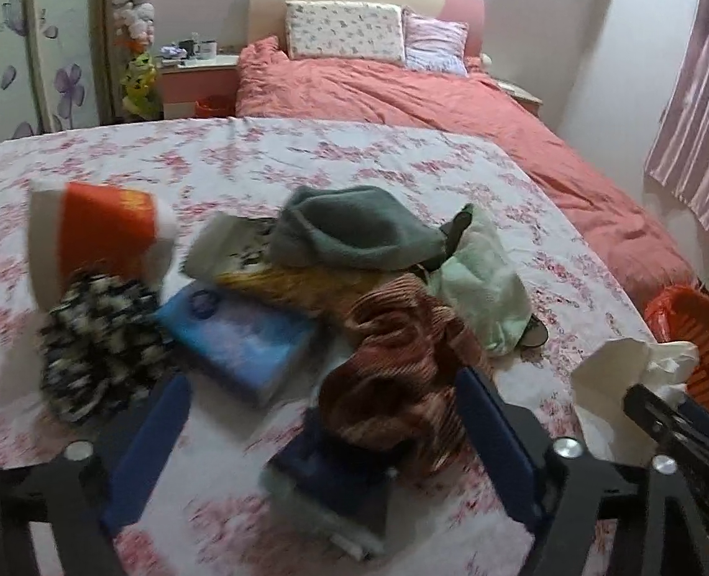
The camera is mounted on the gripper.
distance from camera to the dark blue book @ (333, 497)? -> 11.4 centimeters.
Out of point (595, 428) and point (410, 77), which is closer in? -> Point (595, 428).
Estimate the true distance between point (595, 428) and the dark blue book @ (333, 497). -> 16.7 centimeters.
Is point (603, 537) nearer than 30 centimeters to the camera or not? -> Yes.
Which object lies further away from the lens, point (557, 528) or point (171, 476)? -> Point (171, 476).
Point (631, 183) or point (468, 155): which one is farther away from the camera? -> Point (631, 183).
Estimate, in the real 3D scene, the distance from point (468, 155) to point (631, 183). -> 264.3 centimeters.
